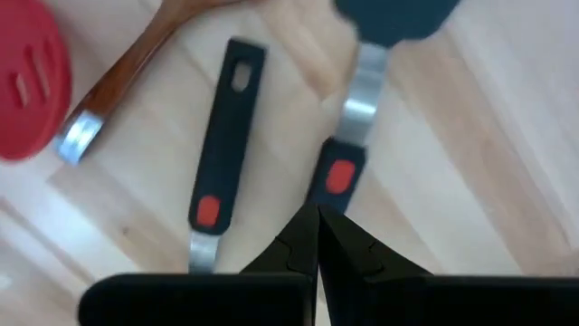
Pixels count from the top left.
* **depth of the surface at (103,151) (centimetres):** 19.0
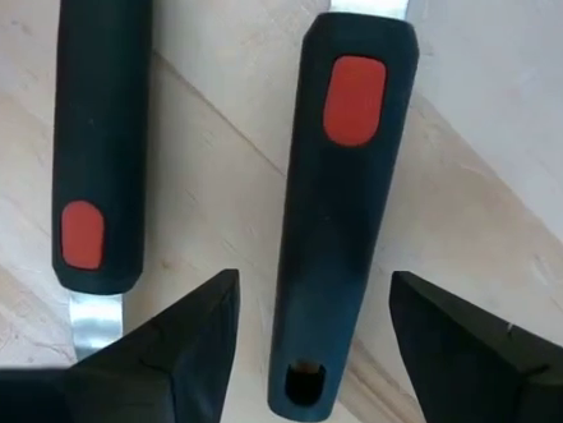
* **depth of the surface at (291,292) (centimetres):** 11.5
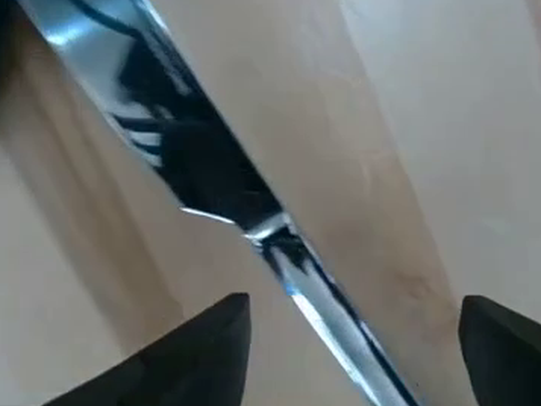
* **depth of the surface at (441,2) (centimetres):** 11.9
